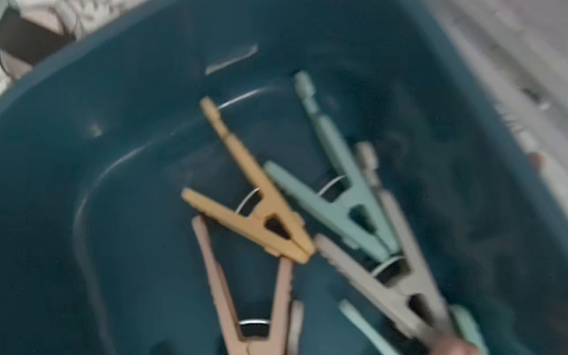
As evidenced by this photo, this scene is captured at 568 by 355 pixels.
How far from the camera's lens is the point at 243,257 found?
16.8 centimetres

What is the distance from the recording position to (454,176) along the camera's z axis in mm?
141

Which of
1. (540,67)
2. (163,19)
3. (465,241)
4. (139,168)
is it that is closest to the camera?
(163,19)

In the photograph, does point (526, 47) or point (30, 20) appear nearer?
point (30, 20)

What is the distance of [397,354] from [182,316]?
8.4cm

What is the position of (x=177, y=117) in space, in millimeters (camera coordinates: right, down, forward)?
(-49, -25, 173)

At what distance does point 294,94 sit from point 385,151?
0.045 meters

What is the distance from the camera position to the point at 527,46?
25.2 cm

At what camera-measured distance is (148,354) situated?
0.156 metres

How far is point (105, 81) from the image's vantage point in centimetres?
13.5

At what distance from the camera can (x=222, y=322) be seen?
5.99 inches

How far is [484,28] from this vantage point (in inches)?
10.06

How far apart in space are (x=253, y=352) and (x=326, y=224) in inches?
2.20

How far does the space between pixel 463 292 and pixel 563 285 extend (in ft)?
0.140

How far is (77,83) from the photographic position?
12.8cm

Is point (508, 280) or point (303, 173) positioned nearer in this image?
point (508, 280)

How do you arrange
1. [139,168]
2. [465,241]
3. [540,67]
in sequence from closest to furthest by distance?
[465,241]
[139,168]
[540,67]

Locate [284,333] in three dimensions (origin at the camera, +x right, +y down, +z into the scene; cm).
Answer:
(-0.1, 5.6, 15.1)

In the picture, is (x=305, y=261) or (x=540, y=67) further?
(x=540, y=67)

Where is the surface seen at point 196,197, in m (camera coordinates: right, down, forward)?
(-0.038, 0.008, 0.162)

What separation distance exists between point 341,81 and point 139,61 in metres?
0.082

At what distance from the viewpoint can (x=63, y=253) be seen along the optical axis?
0.502 feet
